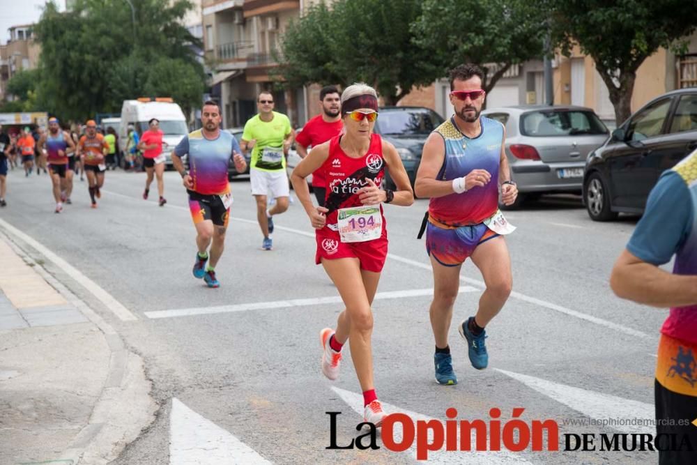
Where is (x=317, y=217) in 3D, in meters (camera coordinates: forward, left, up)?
(5.66, 0.17, 0.08)

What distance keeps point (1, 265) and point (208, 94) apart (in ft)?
160

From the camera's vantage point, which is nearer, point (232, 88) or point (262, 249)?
point (262, 249)

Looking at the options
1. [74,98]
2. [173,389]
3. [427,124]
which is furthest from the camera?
[74,98]

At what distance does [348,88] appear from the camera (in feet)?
18.7

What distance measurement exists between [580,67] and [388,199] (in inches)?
972

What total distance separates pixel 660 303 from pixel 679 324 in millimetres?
203

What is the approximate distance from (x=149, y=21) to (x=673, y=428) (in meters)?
58.3

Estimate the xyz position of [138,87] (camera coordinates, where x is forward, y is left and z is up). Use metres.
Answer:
(55.19, 10.92, 7.53)

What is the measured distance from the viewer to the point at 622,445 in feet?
16.1

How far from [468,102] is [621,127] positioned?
878 centimetres

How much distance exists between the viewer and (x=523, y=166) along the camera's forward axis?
54.7 feet

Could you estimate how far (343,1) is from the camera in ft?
104

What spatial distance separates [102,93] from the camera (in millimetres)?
59344

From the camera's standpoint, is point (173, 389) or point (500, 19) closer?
point (173, 389)

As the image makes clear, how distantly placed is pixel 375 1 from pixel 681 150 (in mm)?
17024

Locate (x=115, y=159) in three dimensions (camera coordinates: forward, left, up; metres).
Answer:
(46.16, 10.13, 3.15)

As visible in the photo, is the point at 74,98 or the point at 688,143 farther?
the point at 74,98

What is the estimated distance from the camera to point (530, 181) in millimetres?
16734

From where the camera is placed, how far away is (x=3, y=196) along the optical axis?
74.0 ft

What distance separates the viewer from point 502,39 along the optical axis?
2397 centimetres

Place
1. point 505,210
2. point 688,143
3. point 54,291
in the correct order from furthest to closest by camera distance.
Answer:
point 505,210 > point 688,143 > point 54,291

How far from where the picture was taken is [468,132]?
5957mm
